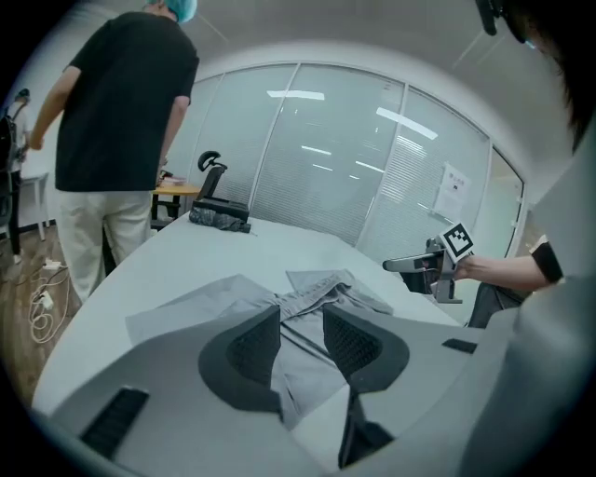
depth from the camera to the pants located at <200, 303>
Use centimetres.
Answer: ~19.7 centimetres
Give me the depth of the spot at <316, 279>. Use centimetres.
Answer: ~39.5 centimetres
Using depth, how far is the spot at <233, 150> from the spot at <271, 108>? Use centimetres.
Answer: ~57.5 centimetres
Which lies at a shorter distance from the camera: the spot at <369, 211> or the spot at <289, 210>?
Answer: the spot at <369, 211>
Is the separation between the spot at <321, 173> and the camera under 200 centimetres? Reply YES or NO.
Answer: YES
